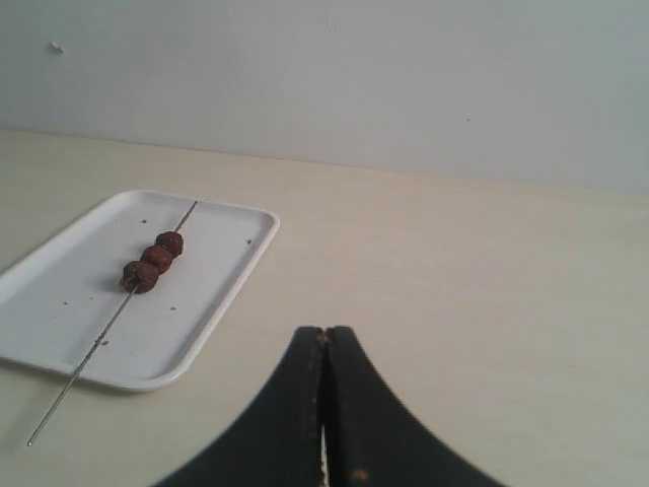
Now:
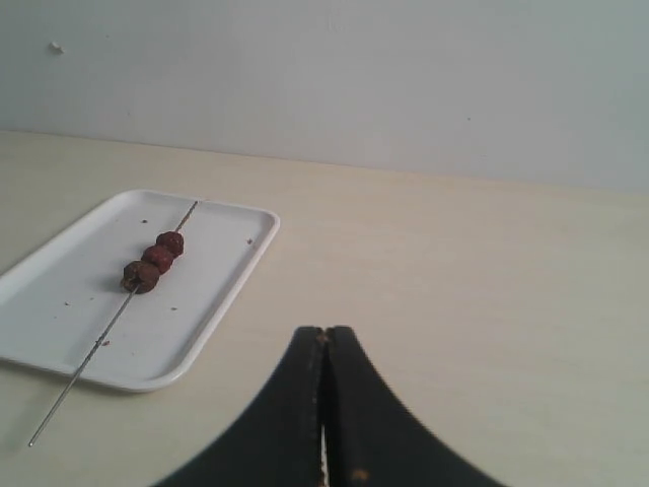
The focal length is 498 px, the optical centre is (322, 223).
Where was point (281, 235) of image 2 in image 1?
[280, 236]
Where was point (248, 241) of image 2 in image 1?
[248, 242]
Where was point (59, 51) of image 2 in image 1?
[59, 50]
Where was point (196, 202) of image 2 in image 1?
[195, 202]
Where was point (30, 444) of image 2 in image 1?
[30, 444]
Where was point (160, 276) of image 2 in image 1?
[160, 276]
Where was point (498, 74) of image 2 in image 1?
[497, 75]
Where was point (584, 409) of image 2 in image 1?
[583, 409]
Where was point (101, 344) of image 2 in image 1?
[101, 344]
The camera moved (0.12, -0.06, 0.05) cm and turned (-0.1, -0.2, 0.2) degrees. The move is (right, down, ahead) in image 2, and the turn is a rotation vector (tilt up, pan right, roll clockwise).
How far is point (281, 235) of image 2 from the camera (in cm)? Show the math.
Same point in image 1: (280, 236)
Lens distortion: small
With the camera's turn undone = (280, 236) rotated by (0.1, 0.2, -0.2) degrees = (282, 235)
Shift in x = 282 − 281 = 1 px, too small to triangulate
Depth by eye ≈ 51.1 cm
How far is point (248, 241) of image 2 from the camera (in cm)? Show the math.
Same point in image 1: (248, 242)
Lens distortion: small
With the camera's turn undone = (248, 242) rotated by (0.1, 0.2, -0.2) degrees = (250, 241)
Shift in x = 250 − 248 = 2 px, too small to triangulate
Depth by eye ≈ 49.6 cm
